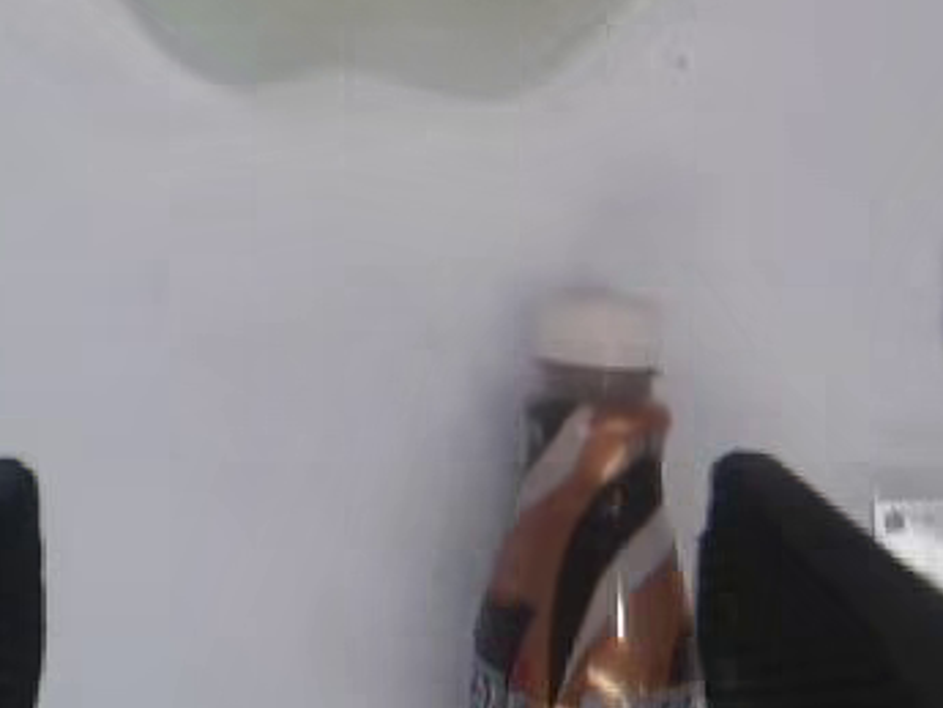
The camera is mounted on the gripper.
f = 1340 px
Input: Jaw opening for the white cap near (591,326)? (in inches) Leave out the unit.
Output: 0.8
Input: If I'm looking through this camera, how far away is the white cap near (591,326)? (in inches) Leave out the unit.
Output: 13.3
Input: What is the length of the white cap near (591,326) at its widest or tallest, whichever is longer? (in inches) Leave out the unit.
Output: 1.2
